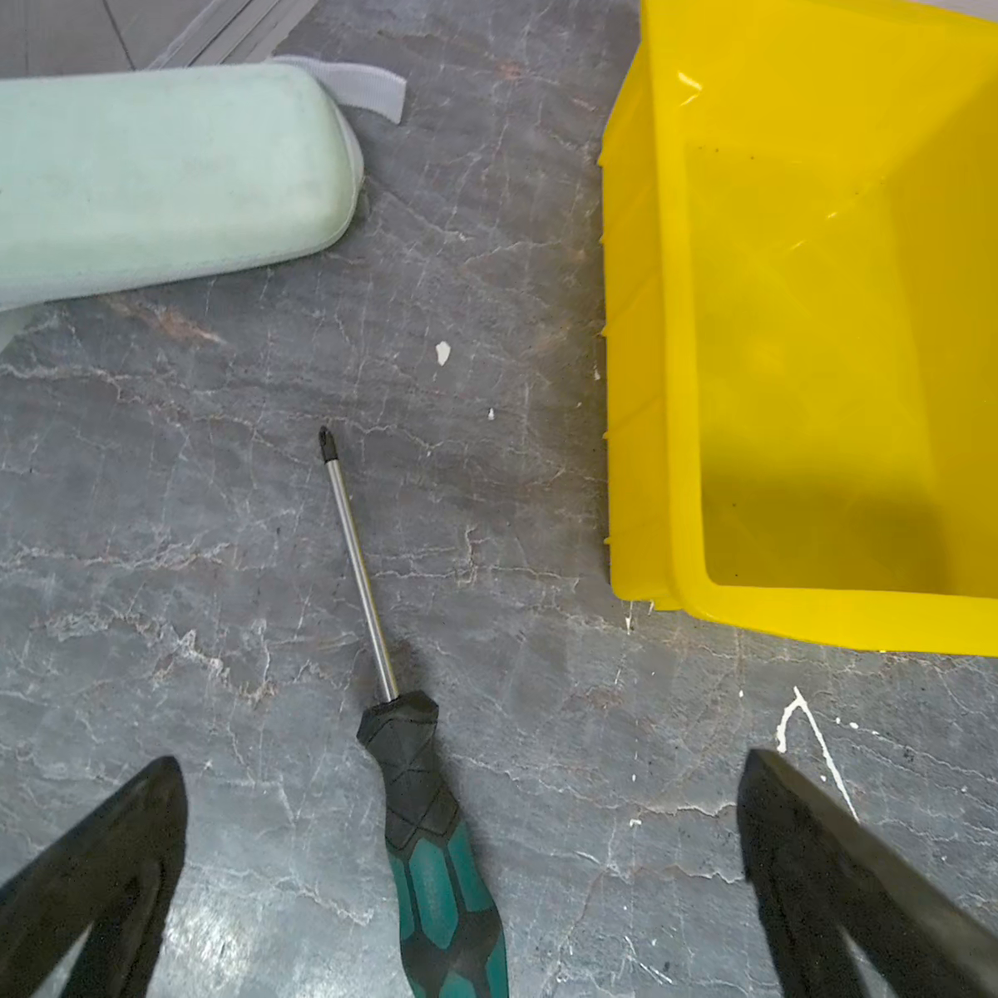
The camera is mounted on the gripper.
<question>Is the screwdriver left or right of the gripper, and by how much?</question>
<answer>Left 0.3 centimetres</answer>
<question>Teleop check — nudging the hand 7 centimetres forward, would it still be short of the yellow bin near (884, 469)?
A) No
B) Yes</question>
<answer>B</answer>
<question>How big is the sideways gap from the hand to the yellow bin, and which way?
A) left 19.7 centimetres
B) right 19.7 centimetres</question>
<answer>B</answer>
<question>Along the gripper's axis, how far is the screwdriver ahead of the jaws?
A) 3.5 centimetres
B) 5.8 centimetres
C) 2.1 centimetres
D) 9.6 centimetres</question>
<answer>A</answer>
